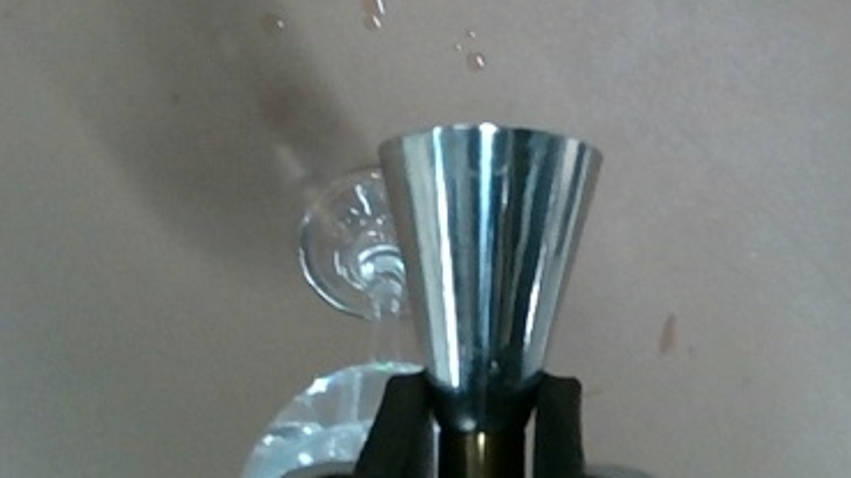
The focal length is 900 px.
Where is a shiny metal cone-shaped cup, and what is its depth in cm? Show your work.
Location: (492, 199)
Edge pixels: (483, 126), (537, 377)
Apparent span = √((537 − 483)² + (377 − 126)²) = 257 px
Real span ≈ 4.5 cm
Distance from the camera = focal length × real span ÷ apparent span = 900 × 4.5 ÷ 257 = 15.8 cm
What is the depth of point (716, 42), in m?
0.340
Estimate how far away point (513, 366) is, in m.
0.153
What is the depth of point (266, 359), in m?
0.371
